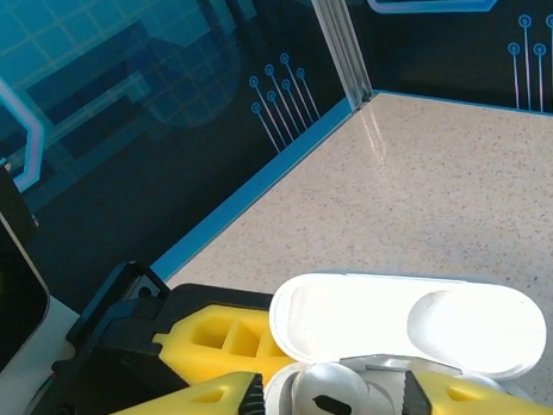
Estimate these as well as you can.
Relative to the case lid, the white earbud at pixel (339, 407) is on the left in the image.
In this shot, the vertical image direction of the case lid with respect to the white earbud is up.
